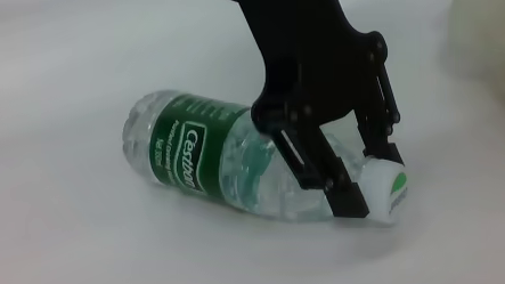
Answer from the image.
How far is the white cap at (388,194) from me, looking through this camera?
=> 0.365 m
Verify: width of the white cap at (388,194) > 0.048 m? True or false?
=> false
